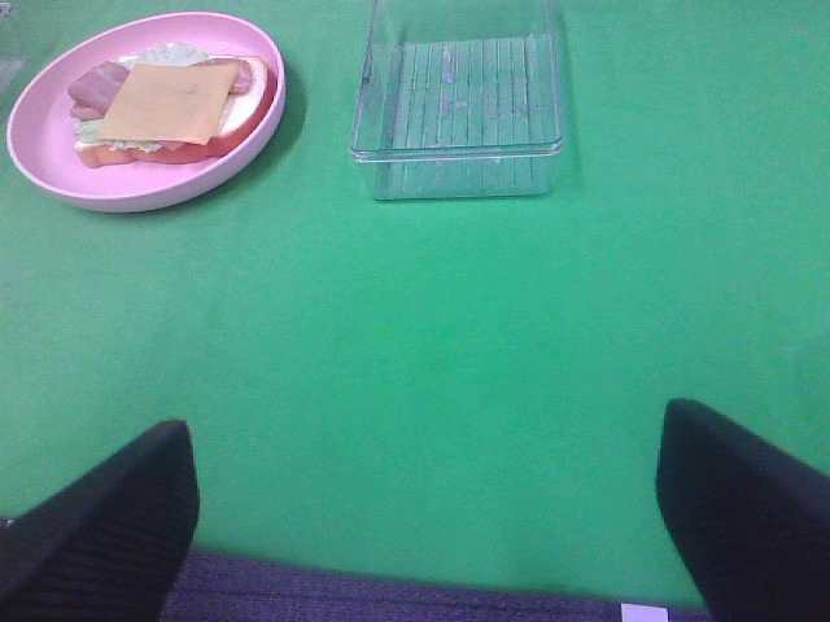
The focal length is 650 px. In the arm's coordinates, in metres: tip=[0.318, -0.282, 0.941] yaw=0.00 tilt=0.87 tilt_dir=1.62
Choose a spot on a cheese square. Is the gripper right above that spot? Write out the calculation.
Cheese square: pixel (162, 103)
Spot straight below the gripper: (433, 571)
Offset right in the image ≈ -0.191 m
Offset up in the image ≈ 0.320 m
Image right, in the arm's axes = (cos(yaw), sin(yaw)) = (cos(0.00), sin(0.00)) = (1.000, 0.000)
Image up, in the arm's axes = (-sin(yaw), cos(yaw)) = (0.000, 1.000)
Move = offset right * image right + offset up * image up = -0.191 * (1.000, 0.000) + 0.320 * (0.000, 1.000) = (-0.191, 0.320) m
Target = tip + move = (0.318, -0.282) + (-0.191, 0.320) = (0.127, 0.038) m
Distance to move = sqrt((-0.191)^2 + 0.320^2) = 0.373 m
Lined up (within 0.02 m)? 0.373 >= 0.02, so no
